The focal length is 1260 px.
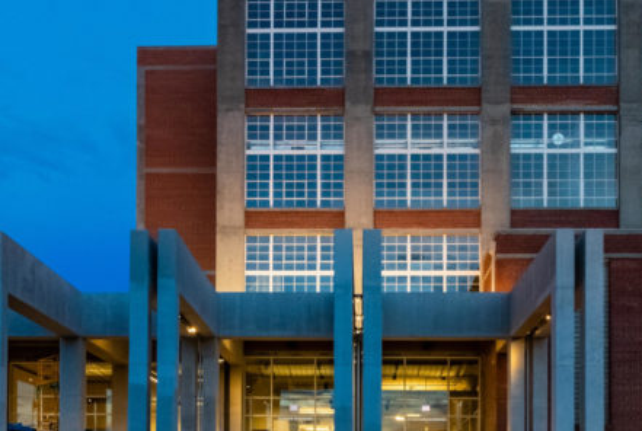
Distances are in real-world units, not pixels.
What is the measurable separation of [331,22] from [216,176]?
8925mm

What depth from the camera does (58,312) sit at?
37993 mm

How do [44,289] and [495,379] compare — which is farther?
[495,379]

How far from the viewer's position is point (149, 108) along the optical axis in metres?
60.7

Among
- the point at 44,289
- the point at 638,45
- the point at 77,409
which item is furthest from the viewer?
the point at 638,45

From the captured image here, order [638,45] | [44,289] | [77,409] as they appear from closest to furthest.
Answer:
[44,289], [77,409], [638,45]

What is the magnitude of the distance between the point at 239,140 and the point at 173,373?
2199 centimetres

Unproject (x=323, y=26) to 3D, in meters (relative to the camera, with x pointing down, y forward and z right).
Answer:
(-8.24, 54.84, 0.13)

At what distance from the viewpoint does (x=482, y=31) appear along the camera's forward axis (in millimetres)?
54167

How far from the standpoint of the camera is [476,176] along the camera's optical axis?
53996 millimetres

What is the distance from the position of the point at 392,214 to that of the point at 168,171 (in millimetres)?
12168

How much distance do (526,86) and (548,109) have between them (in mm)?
1373

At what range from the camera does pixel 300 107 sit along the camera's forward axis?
54.5 m

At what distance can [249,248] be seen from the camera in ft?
179

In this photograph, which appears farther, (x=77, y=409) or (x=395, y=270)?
(x=395, y=270)

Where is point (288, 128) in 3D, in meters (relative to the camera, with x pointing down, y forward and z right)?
(-3.77, 54.75, -1.39)

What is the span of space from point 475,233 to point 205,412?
1589cm

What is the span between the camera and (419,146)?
178 feet

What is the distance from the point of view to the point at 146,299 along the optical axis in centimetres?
3253

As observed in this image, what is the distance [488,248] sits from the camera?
52708mm

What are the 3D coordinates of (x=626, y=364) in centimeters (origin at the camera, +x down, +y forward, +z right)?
(529, 4503, 1087)

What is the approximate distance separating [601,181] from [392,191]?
8.93 m

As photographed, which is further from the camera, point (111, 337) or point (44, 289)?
point (111, 337)
